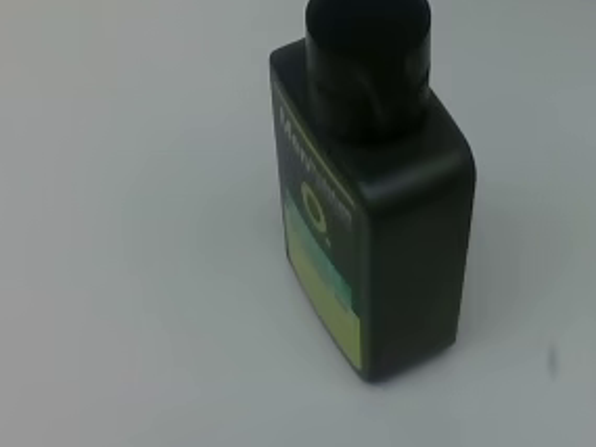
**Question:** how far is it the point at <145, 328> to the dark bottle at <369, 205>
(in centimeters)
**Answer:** About 13.0 centimeters

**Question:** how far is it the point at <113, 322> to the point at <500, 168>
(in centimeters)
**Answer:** About 15.3 centimeters

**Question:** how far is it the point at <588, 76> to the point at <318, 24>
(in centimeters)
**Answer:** About 20.6 centimeters

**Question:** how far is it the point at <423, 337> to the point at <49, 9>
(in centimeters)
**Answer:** About 22.5 centimeters

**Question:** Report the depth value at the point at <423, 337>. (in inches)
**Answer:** About 16.0 inches

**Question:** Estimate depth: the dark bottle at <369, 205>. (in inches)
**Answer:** About 13.4 inches

